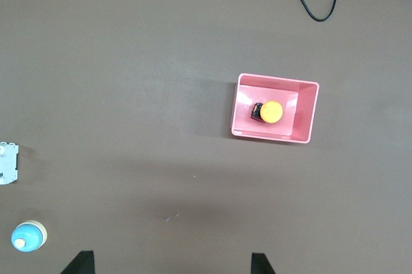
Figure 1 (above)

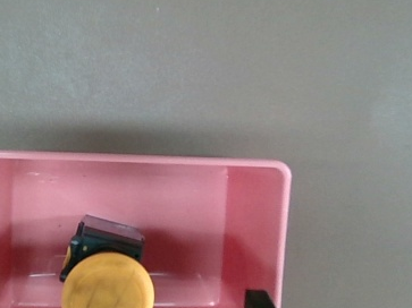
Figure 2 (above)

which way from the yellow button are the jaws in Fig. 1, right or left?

Left

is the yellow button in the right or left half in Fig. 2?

Left

